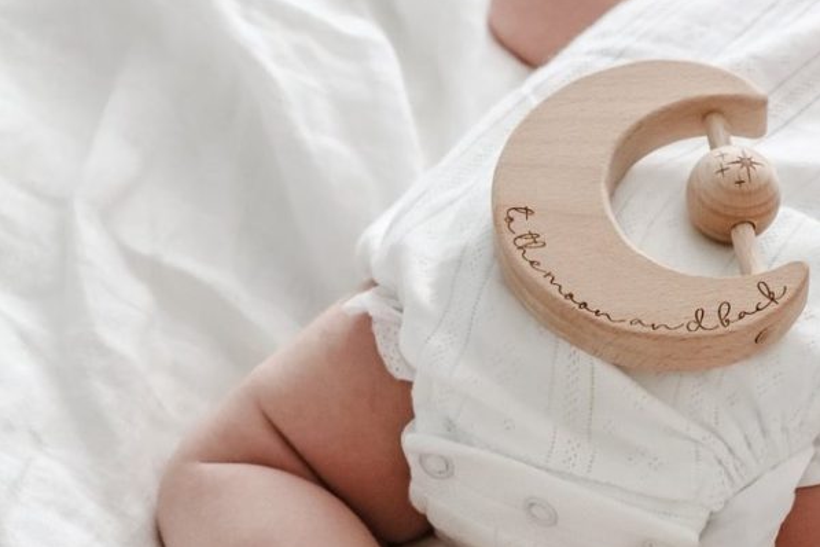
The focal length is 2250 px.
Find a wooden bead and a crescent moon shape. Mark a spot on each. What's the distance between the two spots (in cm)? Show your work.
Wooden bead: at (732, 191), depth ≈ 67.7 cm
Crescent moon shape: at (591, 241), depth ≈ 67.4 cm
Difference across the image ≈ 4.5 cm
Depth difference = 67.7 - 67.4 = 0.3 cm
Distance = sqrt(difference across the image^2 + depth difference^2) = sqrt(4.5^2 + 0.3^2) = 4.5 cm
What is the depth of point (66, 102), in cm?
80.3
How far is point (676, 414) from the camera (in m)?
0.674
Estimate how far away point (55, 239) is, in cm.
75.8
